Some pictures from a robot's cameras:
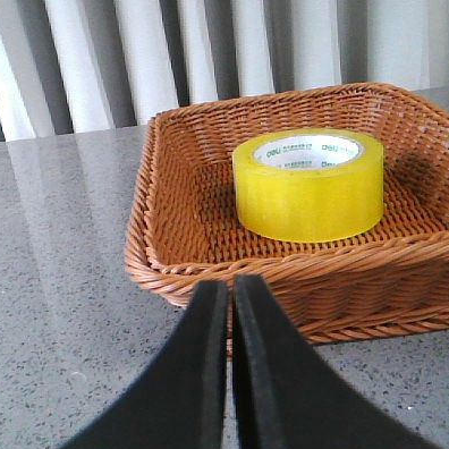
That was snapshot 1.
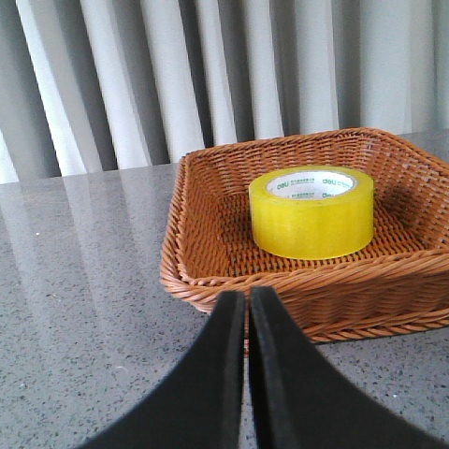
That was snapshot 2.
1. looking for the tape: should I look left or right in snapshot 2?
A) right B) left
A
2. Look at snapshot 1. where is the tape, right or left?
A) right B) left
A
